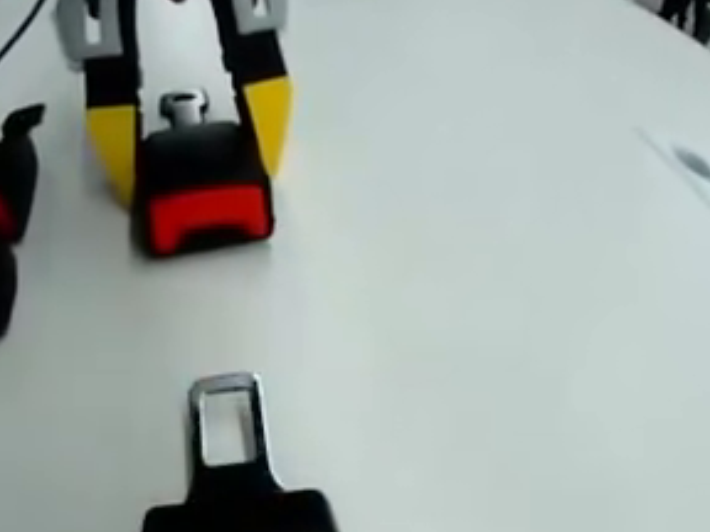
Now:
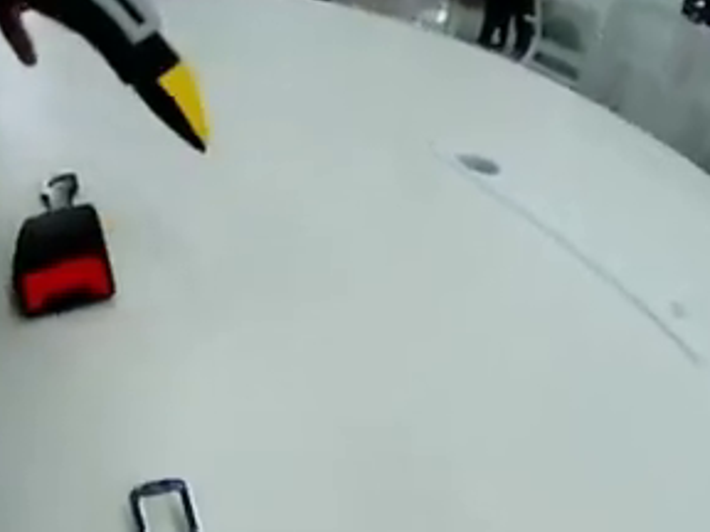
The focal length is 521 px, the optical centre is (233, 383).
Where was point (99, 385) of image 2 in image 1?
[215, 374]
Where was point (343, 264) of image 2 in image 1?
[550, 259]
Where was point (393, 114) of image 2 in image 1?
[597, 80]
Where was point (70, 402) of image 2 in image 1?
[172, 392]
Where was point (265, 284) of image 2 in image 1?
[452, 267]
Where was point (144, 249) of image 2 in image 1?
[301, 190]
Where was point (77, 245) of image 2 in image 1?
[223, 173]
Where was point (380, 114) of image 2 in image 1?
[584, 76]
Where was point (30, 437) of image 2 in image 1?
[111, 432]
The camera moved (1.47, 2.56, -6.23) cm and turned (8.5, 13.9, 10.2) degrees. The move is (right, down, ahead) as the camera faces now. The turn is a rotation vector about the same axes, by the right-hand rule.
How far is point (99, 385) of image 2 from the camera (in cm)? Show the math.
Match in image 1: (215, 374)
Lens distortion: small
With the camera's turn undone = (215, 374) rotated by (-8.5, -13.9, -10.2) degrees = (90, 468)
Parallax in y = 468 - 385 = 83 px
Pixels from centre = 468 - 383 = 85 px
Depth = (focal length * move down - pixels from centre * move ahead) / parallax = (521 * 2.56 - 85 * (-6.23)) / 83 = (1333.76 - (-529.55)) / 83 = 1863.31 / 83 = 22.4 cm
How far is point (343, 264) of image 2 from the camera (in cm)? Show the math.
Match in image 1: (550, 259)
Lens distortion: too large to triangulate
Depth: about 28.4 cm
